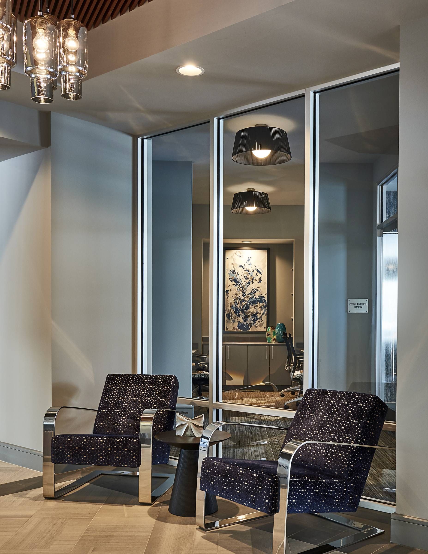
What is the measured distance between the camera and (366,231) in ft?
11.9

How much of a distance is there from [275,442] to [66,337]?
187cm

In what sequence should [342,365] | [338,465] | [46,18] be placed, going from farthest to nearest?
[342,365] → [338,465] → [46,18]

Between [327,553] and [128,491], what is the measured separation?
1.61m

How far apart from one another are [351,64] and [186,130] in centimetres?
168

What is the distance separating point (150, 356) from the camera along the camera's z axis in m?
4.88

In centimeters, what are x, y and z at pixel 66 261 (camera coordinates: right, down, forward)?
(-122, -13, 437)

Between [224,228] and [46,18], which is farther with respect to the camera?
[224,228]

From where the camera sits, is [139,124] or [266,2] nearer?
[266,2]

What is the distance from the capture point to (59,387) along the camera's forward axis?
4293mm

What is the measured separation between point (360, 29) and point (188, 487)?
295 cm

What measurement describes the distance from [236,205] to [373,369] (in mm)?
1666

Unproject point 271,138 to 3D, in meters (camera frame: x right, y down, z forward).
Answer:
(0.45, -1.08, 4.13)

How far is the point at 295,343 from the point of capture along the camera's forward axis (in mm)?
3951

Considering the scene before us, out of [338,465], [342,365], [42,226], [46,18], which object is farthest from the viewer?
[42,226]

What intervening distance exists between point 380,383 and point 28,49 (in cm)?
284

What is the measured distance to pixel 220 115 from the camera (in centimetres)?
437

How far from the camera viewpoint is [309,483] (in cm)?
271

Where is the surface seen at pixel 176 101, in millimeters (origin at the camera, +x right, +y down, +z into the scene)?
(-288, -1364, 4109)

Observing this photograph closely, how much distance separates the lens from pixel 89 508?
3469mm

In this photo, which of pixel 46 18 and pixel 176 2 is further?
pixel 176 2

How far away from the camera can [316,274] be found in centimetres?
385

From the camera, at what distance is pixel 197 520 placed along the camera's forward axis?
317cm
